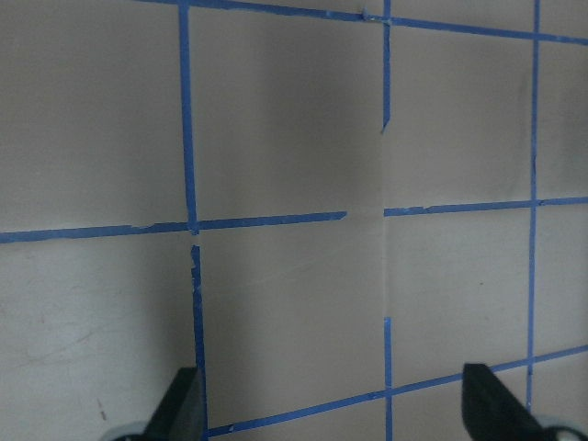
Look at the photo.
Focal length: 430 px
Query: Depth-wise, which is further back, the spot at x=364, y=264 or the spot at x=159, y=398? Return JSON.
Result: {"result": "spot at x=364, y=264"}
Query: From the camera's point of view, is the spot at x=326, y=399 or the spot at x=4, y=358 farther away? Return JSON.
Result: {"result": "spot at x=326, y=399"}
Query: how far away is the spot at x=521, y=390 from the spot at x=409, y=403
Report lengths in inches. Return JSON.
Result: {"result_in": 8}
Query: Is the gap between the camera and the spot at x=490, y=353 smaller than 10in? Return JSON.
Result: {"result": false}
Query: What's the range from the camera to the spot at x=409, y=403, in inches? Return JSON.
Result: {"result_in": 23}
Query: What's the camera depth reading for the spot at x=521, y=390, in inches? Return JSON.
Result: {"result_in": 25}
